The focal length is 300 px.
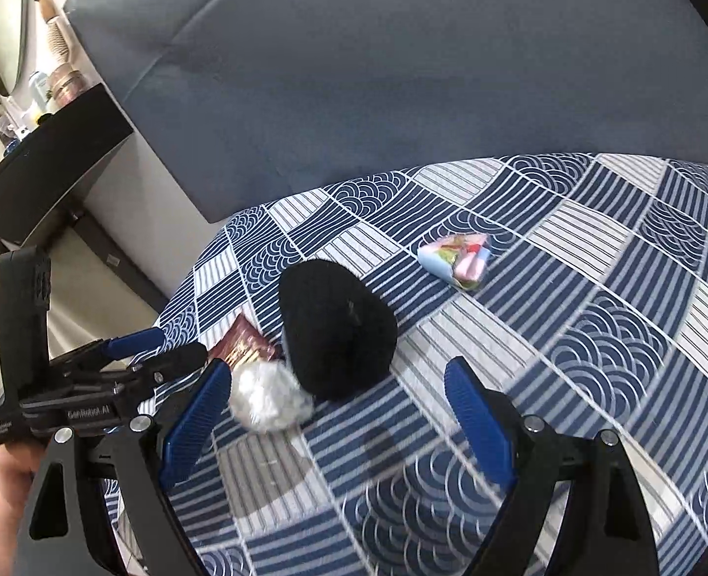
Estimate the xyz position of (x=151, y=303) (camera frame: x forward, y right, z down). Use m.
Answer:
(0.888, -0.707, 0.056)

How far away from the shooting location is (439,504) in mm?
122

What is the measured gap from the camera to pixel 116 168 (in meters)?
0.48

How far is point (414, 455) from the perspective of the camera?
147mm

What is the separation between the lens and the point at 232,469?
176mm

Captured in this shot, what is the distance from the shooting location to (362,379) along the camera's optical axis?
0.18 meters

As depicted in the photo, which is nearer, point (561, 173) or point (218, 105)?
point (561, 173)

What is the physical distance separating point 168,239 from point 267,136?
471mm

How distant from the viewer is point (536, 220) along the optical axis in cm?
22.1

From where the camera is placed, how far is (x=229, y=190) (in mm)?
452

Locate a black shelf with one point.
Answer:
(44, 168)

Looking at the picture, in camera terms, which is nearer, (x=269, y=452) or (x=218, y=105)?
(x=269, y=452)

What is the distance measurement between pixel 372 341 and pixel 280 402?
66mm

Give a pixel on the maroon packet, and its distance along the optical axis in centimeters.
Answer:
(241, 345), 22.3 centimeters

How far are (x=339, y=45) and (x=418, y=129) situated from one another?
12.4cm

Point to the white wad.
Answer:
(268, 397)

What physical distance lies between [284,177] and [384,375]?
322mm

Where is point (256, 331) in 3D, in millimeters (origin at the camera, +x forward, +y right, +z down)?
(231, -77, 35)

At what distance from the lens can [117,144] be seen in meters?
0.38

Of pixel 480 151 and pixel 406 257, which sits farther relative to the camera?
pixel 480 151

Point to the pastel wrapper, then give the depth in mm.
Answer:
(459, 261), 196 mm
